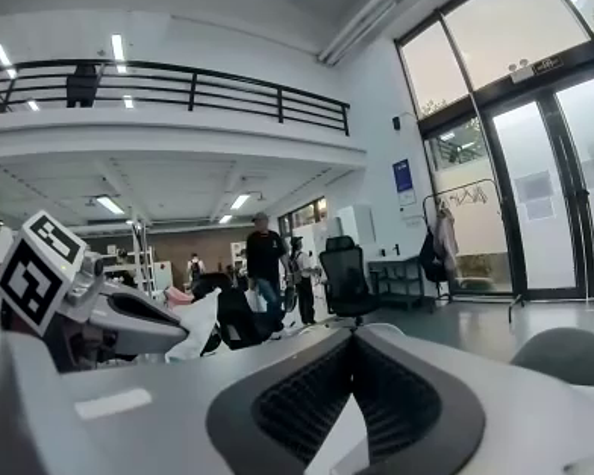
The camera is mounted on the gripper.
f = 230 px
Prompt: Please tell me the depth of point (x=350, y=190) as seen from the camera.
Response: 3875 millimeters.

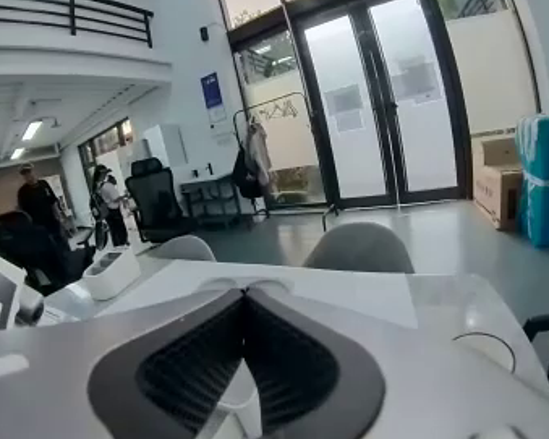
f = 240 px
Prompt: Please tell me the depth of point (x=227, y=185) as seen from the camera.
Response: 3122 millimeters.

